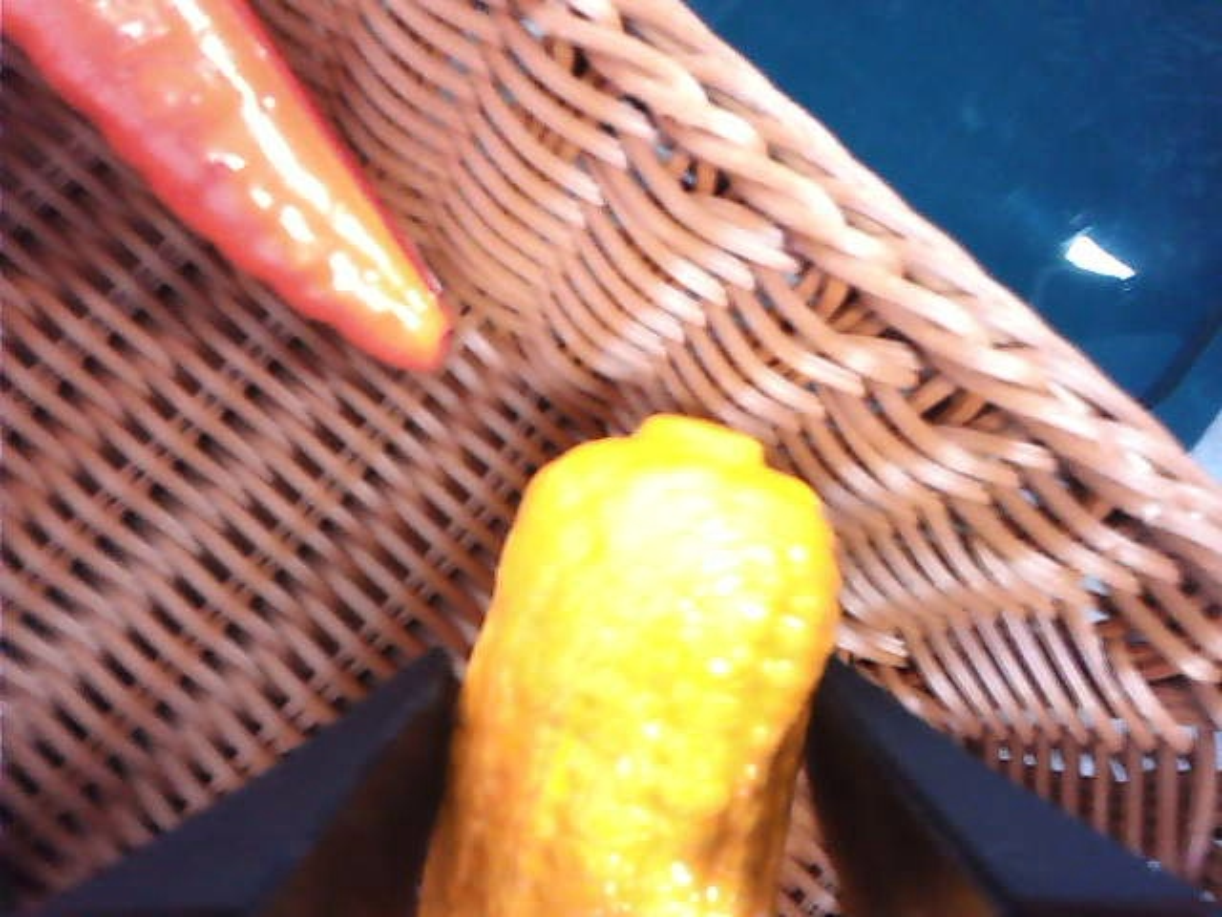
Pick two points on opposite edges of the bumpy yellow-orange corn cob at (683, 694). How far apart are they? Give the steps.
True size ≈ 4.2 cm
Edges: (475, 649), (807, 722)
Apparent size = √((807 - 475)² + (722 - 649)²) = 340 px
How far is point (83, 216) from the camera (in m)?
0.14
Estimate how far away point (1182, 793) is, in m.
0.12
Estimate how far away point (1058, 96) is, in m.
0.17
